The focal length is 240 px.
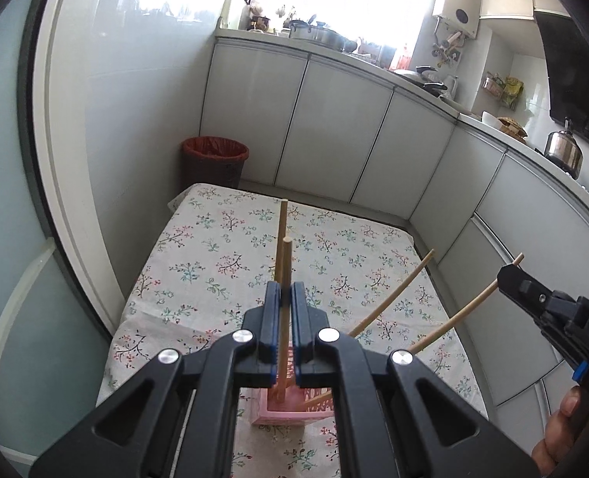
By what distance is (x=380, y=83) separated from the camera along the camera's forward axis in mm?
819

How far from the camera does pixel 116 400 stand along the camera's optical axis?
41 mm

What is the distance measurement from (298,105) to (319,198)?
47.4cm

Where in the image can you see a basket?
(282, 412)

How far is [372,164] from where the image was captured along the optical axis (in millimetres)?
1069

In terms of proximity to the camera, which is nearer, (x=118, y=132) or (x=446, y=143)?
(x=118, y=132)

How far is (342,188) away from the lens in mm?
1151

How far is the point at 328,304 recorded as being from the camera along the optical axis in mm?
383

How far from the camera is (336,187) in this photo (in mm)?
1146

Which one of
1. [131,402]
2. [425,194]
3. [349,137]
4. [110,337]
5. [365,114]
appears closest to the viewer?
[131,402]

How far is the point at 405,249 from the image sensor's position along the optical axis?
1.888ft

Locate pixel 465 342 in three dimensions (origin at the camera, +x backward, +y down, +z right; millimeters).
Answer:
(-712, 426, 695)

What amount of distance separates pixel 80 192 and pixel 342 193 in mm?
1109

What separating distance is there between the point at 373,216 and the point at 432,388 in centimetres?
128.7

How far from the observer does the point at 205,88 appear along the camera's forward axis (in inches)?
31.96

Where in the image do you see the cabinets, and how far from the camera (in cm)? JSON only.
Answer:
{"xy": [334, 128], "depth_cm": 95.8}

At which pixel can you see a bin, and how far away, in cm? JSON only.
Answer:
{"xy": [216, 159], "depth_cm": 73.1}

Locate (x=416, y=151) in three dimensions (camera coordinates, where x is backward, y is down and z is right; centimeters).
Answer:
(-101.9, -42.5, 61.1)

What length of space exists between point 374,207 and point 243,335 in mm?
1254

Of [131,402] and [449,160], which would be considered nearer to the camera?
[131,402]

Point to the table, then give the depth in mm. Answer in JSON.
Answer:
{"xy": [226, 256], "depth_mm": 397}
